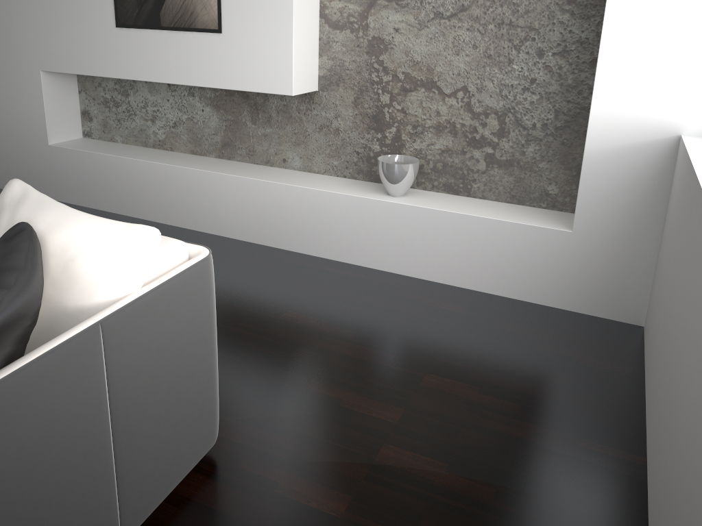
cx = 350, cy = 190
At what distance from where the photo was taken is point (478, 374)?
2286mm

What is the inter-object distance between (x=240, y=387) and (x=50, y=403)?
105cm

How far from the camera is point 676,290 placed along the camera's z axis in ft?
5.98

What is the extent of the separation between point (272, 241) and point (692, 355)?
7.84 ft

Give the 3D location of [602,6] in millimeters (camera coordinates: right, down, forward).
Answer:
(1123, -823, 2697)

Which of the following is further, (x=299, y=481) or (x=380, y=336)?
(x=380, y=336)

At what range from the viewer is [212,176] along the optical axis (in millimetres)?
3495

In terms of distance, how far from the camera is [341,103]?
3.35 metres

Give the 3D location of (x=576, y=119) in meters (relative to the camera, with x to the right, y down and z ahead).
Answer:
(1.07, -0.34, 2.86)

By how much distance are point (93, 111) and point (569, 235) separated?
3.19 metres

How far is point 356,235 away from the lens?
3.19m

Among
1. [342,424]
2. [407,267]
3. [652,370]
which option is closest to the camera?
[342,424]

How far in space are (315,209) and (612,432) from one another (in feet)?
5.87

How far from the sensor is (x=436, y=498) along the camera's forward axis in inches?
66.7

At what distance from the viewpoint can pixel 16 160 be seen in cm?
418

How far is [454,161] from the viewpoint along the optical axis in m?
3.16

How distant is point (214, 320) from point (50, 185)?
2943mm

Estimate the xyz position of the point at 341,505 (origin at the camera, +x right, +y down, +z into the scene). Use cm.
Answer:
(-3, 87, 166)

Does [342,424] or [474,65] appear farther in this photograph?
[474,65]

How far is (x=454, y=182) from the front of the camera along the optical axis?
3.19 meters

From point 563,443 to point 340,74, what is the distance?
2128 millimetres

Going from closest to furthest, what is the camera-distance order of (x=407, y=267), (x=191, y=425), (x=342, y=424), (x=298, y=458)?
(x=191, y=425)
(x=298, y=458)
(x=342, y=424)
(x=407, y=267)
